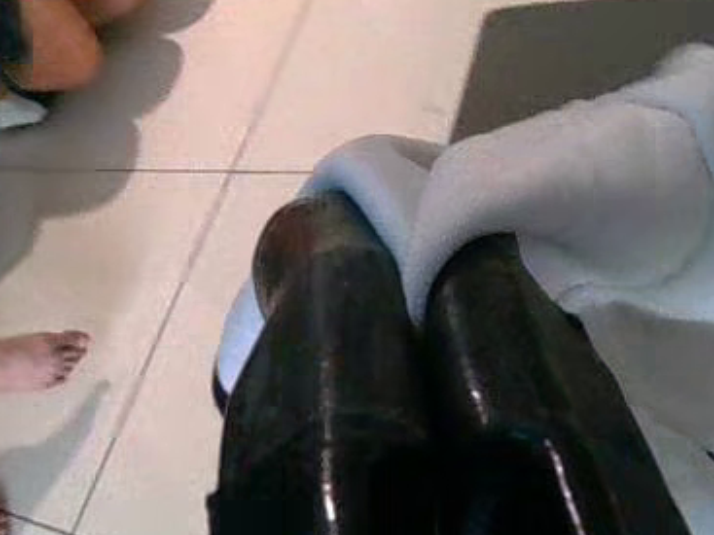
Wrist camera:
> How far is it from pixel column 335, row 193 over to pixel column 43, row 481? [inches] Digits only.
43.1
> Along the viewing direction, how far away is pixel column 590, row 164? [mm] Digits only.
90
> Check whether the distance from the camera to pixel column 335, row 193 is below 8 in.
Yep.
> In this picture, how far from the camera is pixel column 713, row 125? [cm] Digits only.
10.8
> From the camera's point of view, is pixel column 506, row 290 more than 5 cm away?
Yep.
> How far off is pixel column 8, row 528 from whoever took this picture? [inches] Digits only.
40.3
